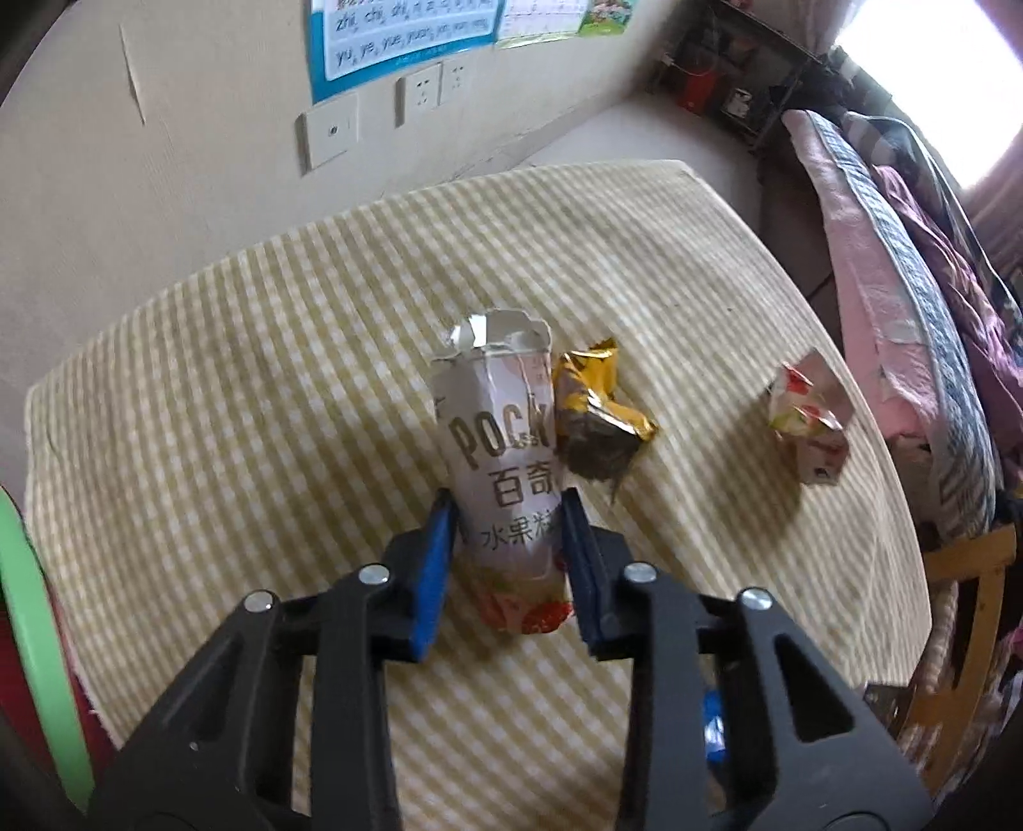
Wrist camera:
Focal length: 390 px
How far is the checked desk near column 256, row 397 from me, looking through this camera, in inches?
5.5 in
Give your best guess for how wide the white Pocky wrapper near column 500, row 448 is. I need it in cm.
3.4 cm
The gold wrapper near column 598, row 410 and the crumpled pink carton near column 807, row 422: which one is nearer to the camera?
the gold wrapper
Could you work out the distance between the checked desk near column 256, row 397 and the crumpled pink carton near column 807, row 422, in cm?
25.4 cm
